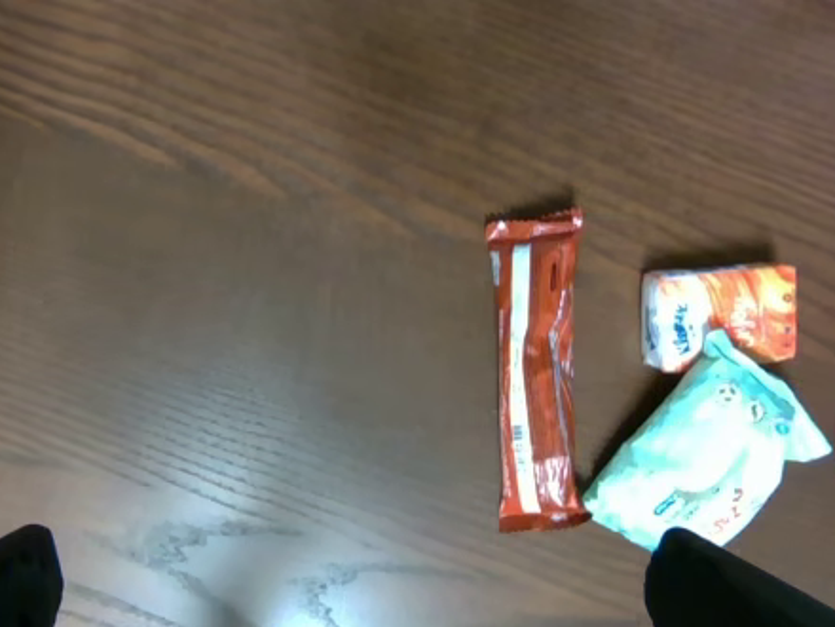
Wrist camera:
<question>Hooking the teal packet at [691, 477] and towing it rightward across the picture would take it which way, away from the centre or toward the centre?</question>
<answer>away from the centre</answer>
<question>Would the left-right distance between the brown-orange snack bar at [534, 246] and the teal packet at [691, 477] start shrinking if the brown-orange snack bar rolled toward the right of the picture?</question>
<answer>yes</answer>
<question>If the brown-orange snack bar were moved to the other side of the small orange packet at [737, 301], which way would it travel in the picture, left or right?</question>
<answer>right</answer>
